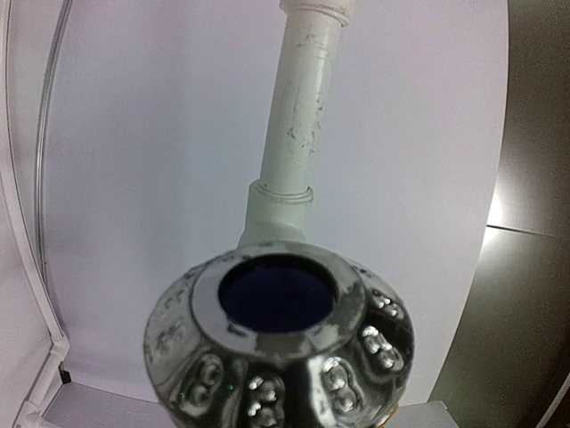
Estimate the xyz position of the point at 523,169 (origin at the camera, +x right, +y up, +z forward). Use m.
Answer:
(0.633, 0.116, 0.614)

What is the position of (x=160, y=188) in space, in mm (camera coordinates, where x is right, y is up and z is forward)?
(-199, 44, 492)

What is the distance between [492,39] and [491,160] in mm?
280

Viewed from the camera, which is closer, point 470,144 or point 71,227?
point 71,227

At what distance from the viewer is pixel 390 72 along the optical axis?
0.493 meters

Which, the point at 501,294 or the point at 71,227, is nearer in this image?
the point at 71,227

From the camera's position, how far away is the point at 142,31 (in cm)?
43.0

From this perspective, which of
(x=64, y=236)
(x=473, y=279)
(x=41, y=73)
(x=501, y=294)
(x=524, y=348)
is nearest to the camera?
(x=41, y=73)

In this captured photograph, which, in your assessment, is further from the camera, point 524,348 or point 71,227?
point 524,348

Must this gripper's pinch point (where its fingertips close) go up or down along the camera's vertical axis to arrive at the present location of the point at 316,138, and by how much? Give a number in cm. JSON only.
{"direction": "up", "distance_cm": 8.9}

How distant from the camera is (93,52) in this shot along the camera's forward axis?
0.425 meters

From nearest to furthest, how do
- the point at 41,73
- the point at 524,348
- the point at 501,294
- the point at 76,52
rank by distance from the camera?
the point at 41,73, the point at 76,52, the point at 501,294, the point at 524,348

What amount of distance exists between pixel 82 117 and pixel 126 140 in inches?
3.95

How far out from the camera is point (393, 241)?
0.561 meters

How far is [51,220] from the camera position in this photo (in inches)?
18.76

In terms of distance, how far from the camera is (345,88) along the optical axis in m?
0.492

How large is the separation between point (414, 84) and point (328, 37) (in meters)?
0.472

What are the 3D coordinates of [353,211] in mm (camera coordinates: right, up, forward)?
(134, 5, 539)

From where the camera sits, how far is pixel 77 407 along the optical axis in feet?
1.569

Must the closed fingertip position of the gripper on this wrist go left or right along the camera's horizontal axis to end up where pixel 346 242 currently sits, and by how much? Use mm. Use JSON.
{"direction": "right", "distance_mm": 121}

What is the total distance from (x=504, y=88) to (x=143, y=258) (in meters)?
0.835

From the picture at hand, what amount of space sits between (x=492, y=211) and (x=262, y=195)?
0.706 meters

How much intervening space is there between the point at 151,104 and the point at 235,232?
0.856 ft

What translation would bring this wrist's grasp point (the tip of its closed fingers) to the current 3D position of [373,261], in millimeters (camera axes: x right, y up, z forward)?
(180, -39, 470)

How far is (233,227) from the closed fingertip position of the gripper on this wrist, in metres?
0.434

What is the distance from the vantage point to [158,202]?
49.7 centimetres

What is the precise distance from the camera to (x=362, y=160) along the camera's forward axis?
0.522 m
